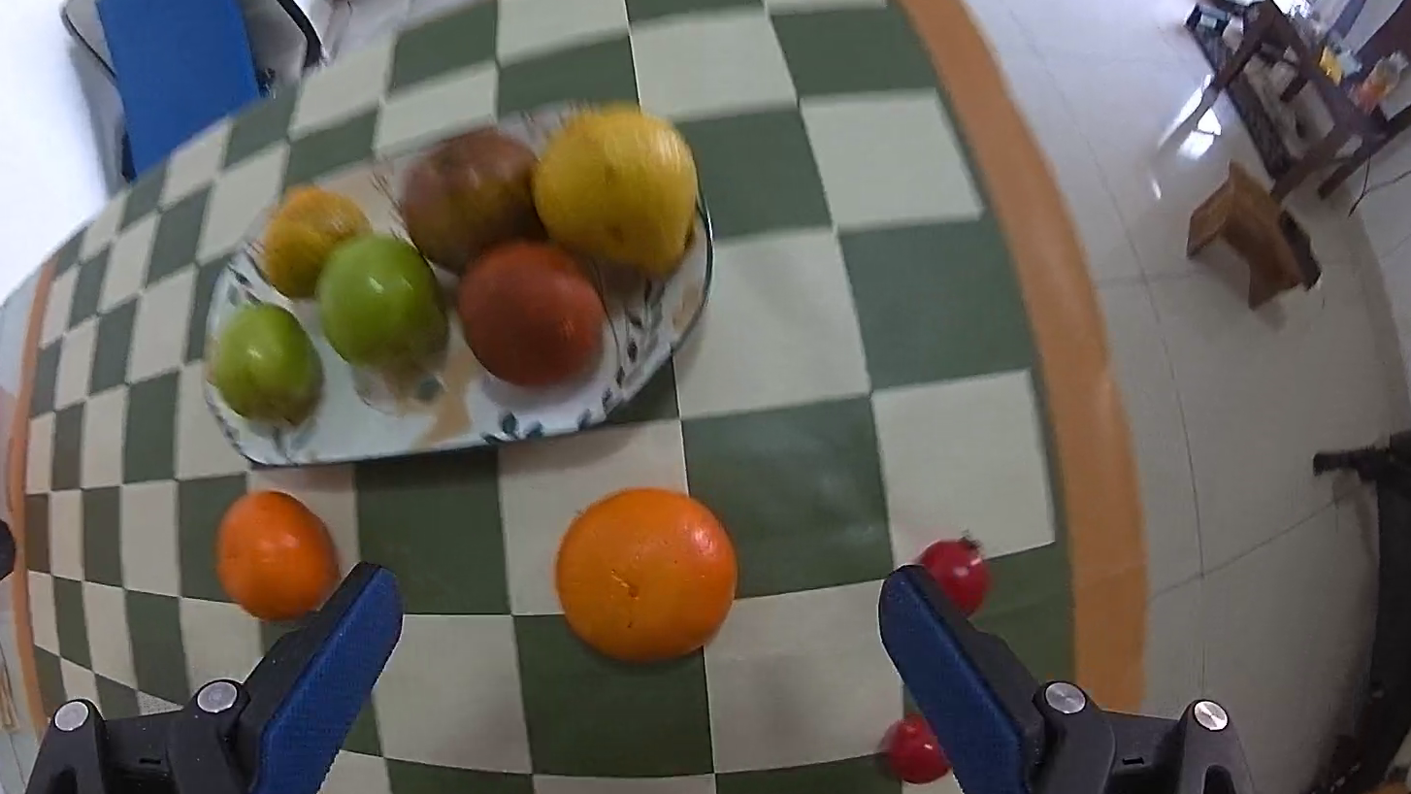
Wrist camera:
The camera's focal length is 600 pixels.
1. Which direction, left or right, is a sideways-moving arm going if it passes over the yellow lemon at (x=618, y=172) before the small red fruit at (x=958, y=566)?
Right
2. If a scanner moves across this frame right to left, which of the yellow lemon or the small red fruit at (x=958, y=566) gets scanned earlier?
The small red fruit
